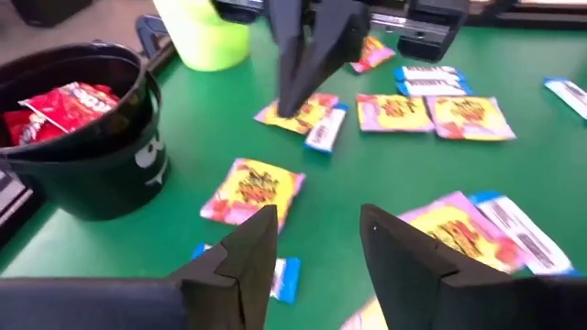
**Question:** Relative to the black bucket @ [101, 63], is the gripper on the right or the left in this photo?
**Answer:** right

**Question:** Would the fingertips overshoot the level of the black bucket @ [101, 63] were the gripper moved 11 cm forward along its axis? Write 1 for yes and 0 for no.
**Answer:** 0

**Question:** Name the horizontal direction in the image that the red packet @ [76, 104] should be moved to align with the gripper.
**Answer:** right

